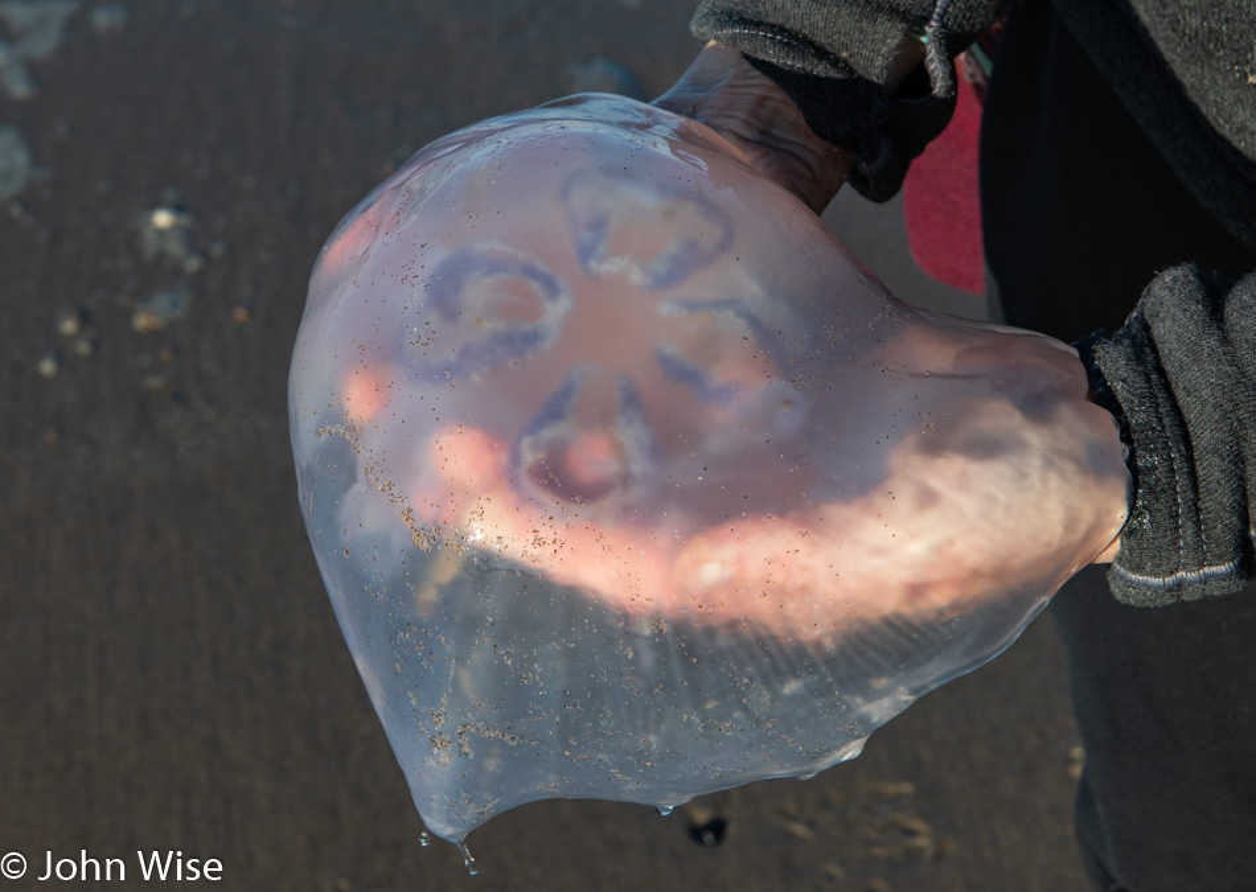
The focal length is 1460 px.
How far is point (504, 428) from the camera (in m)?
0.401
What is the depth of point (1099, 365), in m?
0.429
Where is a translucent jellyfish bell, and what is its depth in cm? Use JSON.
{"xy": [660, 467], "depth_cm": 39.8}
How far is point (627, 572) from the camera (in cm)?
39.9
